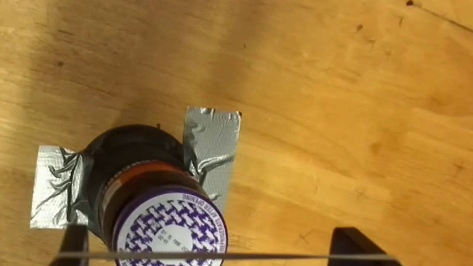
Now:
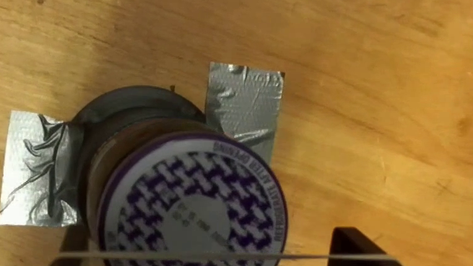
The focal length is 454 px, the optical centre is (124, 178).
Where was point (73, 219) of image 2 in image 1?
[84, 223]
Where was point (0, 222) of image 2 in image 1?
[31, 226]
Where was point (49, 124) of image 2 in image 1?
[67, 154]
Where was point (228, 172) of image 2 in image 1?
[191, 211]
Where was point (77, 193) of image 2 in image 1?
[89, 205]
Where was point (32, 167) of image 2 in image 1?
[55, 186]
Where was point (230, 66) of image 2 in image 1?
[201, 109]
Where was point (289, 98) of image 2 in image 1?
[245, 130]
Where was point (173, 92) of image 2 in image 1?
[158, 129]
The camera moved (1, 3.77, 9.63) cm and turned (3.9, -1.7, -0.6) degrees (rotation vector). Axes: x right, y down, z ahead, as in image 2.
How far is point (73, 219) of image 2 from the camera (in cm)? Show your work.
Match in image 1: (84, 223)
Lens distortion: small
Corrected for the turn = (84, 223) rotated by (-3.9, 1.7, 0.6) degrees = (97, 254)
Shift in y = 254 − 219 = 35 px
Pixels from centre = 254 − 178 = 76 px
Depth = (focal length × move down − pixels from centre × move ahead) ÷ shift = (454 × 3.77 − 76 × 9.63) ÷ 35 = (1711.58 − 731.88) ÷ 35 = 979.7 ÷ 35 = 28.0 cm
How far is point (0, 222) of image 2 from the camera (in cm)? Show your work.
Match in image 1: (31, 226)
Lens distortion: small
Corrected for the turn = (31, 226) rotated by (-3.9, 1.7, 0.6) degrees = (43, 256)
Shift in x = 43 − 0 = 43 px
Pixels from centre = 43 − 124 = -81 px
Depth = (focal length × move right − pixels from centre × move ahead) ÷ shift = (454 × 1 − (-81) × 9.63) ÷ 43 = (454 − (-780.03)) ÷ 43 = 1234.03 ÷ 43 = 28.7 cm
